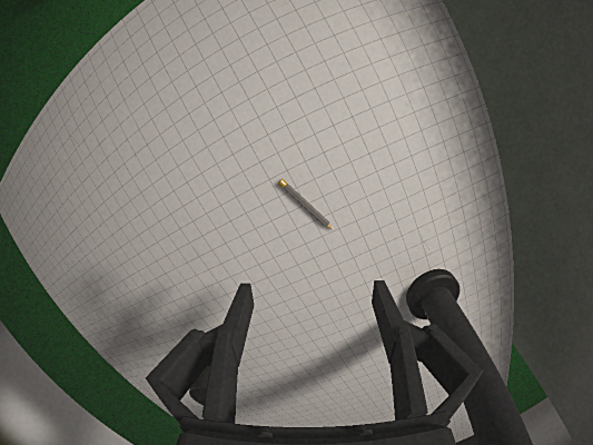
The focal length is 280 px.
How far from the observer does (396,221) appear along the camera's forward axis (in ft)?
1.163

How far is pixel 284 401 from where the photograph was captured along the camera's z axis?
20.76 inches

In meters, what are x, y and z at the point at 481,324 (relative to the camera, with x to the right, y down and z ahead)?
(0.359, 0.199, 0.429)

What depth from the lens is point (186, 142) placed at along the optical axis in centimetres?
32.4

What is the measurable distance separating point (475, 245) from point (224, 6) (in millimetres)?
484

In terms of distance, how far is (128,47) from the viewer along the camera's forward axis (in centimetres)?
27.1

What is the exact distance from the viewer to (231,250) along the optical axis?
1.248ft

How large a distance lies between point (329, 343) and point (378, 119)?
0.364m

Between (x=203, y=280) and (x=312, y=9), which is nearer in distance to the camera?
(x=312, y=9)

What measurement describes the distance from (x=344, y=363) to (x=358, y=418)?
10.11 inches

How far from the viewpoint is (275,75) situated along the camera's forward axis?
0.290 meters

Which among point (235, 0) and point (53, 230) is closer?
point (235, 0)

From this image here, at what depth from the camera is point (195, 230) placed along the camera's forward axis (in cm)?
37.1

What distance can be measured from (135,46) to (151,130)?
4.88 inches

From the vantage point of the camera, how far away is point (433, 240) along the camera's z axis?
363 mm

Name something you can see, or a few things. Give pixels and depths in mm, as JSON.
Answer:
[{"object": "pencil", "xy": [305, 204], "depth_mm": 341}]

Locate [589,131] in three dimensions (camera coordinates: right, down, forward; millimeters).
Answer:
(504, -162, 264)

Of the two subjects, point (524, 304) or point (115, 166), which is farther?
point (524, 304)
